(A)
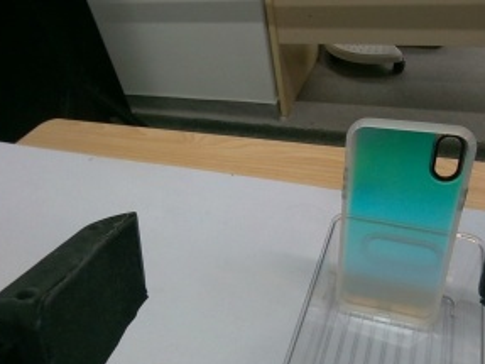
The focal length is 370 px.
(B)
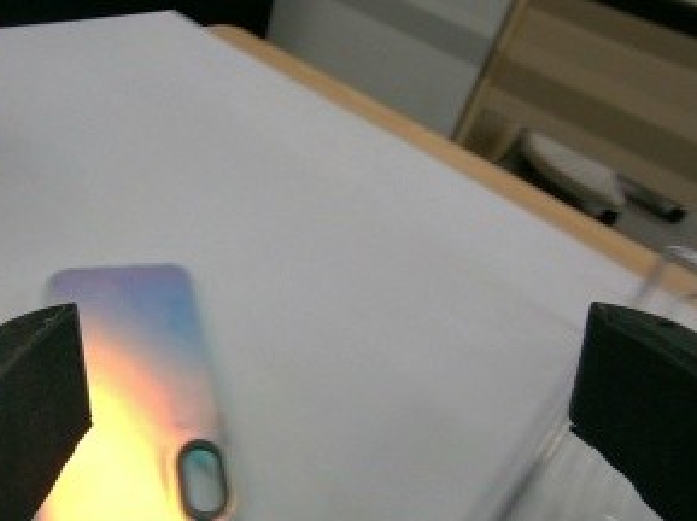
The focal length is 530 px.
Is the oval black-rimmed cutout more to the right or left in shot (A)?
right
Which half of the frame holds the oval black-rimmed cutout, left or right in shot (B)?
left
